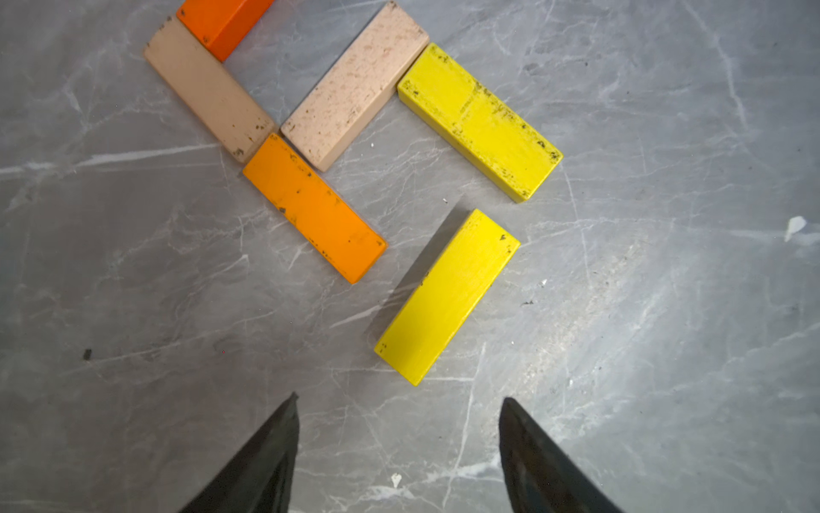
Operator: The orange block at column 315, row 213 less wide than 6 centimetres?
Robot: Yes
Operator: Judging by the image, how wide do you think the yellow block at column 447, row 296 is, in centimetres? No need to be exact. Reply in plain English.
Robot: The width across the yellow block at column 447, row 296 works out to 3 centimetres.
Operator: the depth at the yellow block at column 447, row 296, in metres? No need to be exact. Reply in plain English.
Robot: The camera is separated from the yellow block at column 447, row 296 by 0.15 metres.
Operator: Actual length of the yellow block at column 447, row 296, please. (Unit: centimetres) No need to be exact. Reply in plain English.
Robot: Measured end to end, the yellow block at column 447, row 296 is approximately 9 centimetres.
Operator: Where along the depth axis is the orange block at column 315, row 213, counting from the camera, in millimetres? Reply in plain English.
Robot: From where the picture was taken, the orange block at column 315, row 213 is about 157 millimetres away.
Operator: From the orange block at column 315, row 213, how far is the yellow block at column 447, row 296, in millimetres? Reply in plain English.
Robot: The real-world distance between the orange block at column 315, row 213 and the yellow block at column 447, row 296 is approximately 83 millimetres.
